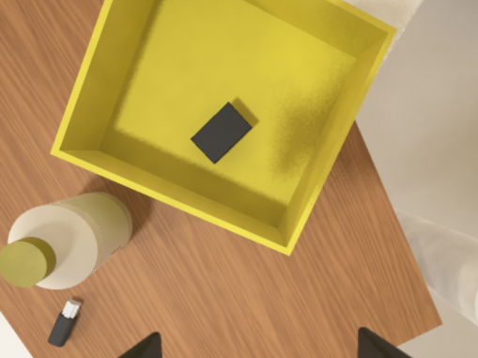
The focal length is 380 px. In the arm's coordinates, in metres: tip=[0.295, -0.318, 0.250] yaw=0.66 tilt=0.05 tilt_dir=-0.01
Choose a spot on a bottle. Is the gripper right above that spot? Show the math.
Bottle: at (65, 241)
Where the gripper would land: (247, 227)
Error right in the image ≈ -0.127 m
Error up in the image ≈ 0.017 m, after correcting for the viewing angle (in raw pixels, the point is below the landing spot)
Image right, in the arm's axes = (cos(yaw), sin(yaw)) = (cos(0.66), sin(0.66)) = (0.790, 0.613)
Image up, in the arm's axes = (-sin(yaw), cos(yaw)) = (-0.613, 0.790)
Move = error right * image right + error up * image up = -0.127 * (0.790, 0.613) + 0.017 * (-0.613, 0.790) = (-0.111, -0.064) m
Goal = tip + move = (0.295, -0.318) + (-0.111, -0.064) = (0.184, -0.382) m
Distance to move = sqrt((-0.111)^2 + (-0.064)^2) = 0.128 m
Lined up (within 0.02 m)? 0.128 >= 0.02, so no
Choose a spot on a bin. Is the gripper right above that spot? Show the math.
Bin: at (209, 59)
Where the gripper would land: (247, 227)
Error right in the image ≈ -0.030 m
Error up in the image ≈ 0.157 m
Image right, in the arm's axes = (cos(yaw), sin(yaw)) = (cos(0.66), sin(0.66)) = (0.790, 0.613)
Image up, in the arm's axes = (-sin(yaw), cos(yaw)) = (-0.613, 0.790)
Move = error right * image right + error up * image up = -0.030 * (0.790, 0.613) + 0.157 * (-0.613, 0.790) = (-0.120, 0.106) m
Goal = tip + move = (0.295, -0.318) + (-0.120, 0.106) = (0.175, -0.212) m
Distance to move = sqrt((-0.120)^2 + 0.106^2) = 0.160 m
Lined up (within 0.02 m)? 0.160 >= 0.02, so no
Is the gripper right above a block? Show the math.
Block: at (221, 132)
Where the gripper would land: (247, 227)
Error right in the image ≈ -0.021 m
Error up in the image ≈ 0.091 m
Image right, in the arm's axes = (cos(yaw), sin(yaw)) = (cos(0.66), sin(0.66)) = (0.790, 0.613)
Image up, in the arm's axes = (-sin(yaw), cos(yaw)) = (-0.613, 0.790)
Move = error right * image right + error up * image up = -0.021 * (0.790, 0.613) + 0.091 * (-0.613, 0.790) = (-0.072, 0.059) m
Goal = tip + move = (0.295, -0.318) + (-0.072, 0.059) = (0.223, -0.259) m
Distance to move = sqrt((-0.072)^2 + 0.059^2) = 0.093 m
Lined up (within 0.02 m)? 0.093 >= 0.02, so no
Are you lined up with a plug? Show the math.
Plug: at (64, 324)
Where the gripper would land: (247, 227)
Error right in the image ≈ -0.183 m
Error up in the image ≈ -0.087 m
Image right, in the arm's axes = (cos(yaw), sin(yaw)) = (cos(0.66), sin(0.66)) = (0.790, 0.613)
Image up, in the arm's axes = (-sin(yaw), cos(yaw)) = (-0.613, 0.790)
Move = error right * image right + error up * image up = -0.183 * (0.790, 0.613) + (-0.087) * (-0.613, 0.790) = (-0.091, -0.181) m
Goal = tip + move = (0.295, -0.318) + (-0.091, -0.181) = (0.204, -0.499) m
Distance to move = sqrt((-0.091)^2 + (-0.181)^2) = 0.203 m
Lined up (within 0.02 m)? 0.203 >= 0.02, so no
